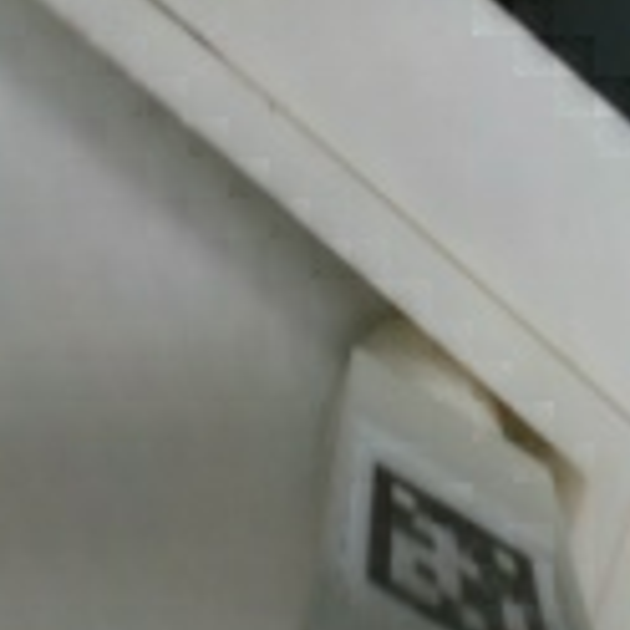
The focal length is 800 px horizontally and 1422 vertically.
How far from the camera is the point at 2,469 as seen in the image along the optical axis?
157 mm

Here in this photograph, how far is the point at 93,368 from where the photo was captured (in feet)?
0.500

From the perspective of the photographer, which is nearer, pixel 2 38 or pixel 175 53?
pixel 175 53

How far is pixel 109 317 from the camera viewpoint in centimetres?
15.1

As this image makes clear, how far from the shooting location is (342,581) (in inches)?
2.96

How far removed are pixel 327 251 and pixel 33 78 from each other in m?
0.054

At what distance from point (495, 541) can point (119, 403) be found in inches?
3.36

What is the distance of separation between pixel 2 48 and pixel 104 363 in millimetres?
35

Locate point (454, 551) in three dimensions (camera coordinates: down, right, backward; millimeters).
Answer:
(15, 15, -87)

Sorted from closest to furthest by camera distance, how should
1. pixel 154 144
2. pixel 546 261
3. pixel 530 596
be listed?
pixel 530 596, pixel 546 261, pixel 154 144

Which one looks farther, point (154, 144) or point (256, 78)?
point (154, 144)

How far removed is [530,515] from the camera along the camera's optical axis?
0.098 metres

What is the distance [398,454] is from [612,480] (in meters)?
0.037

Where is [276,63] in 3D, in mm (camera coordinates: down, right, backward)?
(-20, -5, -115)

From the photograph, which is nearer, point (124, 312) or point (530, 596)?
point (530, 596)

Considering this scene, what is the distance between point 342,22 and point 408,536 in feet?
0.149

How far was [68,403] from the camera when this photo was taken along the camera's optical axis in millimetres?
154

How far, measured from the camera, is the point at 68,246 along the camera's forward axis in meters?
0.150

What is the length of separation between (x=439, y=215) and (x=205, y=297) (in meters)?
0.051

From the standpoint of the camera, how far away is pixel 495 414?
12.2 centimetres

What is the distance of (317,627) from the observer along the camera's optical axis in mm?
69

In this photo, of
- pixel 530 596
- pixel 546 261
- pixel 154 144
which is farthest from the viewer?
pixel 154 144

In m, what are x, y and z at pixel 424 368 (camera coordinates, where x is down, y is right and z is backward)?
(0.005, 0.017, -0.124)
